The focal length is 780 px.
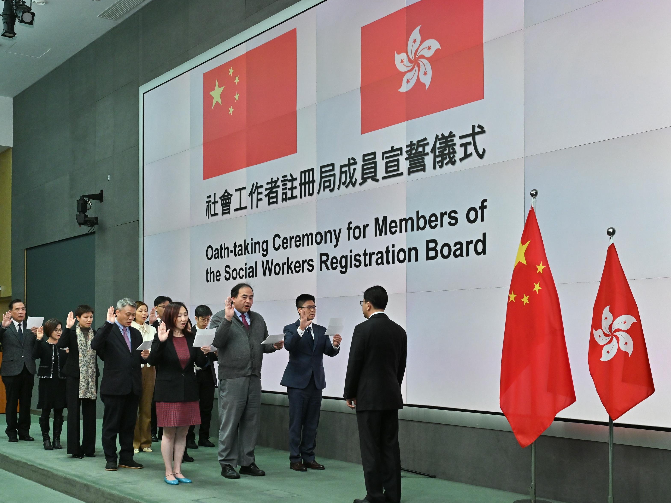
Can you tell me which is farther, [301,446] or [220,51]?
[220,51]

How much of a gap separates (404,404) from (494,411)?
3.16 feet

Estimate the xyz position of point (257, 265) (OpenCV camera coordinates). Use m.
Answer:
(-0.83, 0.14, 8.30)

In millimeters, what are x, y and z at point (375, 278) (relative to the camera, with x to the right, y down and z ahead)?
(349, 238, 6830)

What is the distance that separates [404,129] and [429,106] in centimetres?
32

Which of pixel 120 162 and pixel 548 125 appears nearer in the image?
pixel 548 125

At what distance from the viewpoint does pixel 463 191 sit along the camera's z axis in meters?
6.09

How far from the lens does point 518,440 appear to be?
4.90m

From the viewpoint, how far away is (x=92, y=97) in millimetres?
11848

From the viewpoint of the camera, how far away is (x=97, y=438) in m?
8.63

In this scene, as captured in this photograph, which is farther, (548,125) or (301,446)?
(301,446)

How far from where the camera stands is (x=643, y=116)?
496cm

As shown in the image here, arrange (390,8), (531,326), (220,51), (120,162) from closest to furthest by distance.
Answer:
(531,326) → (390,8) → (220,51) → (120,162)

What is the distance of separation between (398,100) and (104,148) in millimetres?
6175

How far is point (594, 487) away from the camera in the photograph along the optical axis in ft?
16.5

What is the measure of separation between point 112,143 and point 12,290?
4766 mm

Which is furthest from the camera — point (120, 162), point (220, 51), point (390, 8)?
point (120, 162)

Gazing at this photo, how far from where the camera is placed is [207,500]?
5174mm

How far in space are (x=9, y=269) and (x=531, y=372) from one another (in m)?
12.3

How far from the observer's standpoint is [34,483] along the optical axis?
6.64m

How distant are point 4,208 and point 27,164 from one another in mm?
1551

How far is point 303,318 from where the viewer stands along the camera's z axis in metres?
6.33

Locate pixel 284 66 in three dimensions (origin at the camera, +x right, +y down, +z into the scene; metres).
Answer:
(-0.53, -1.92, 8.06)
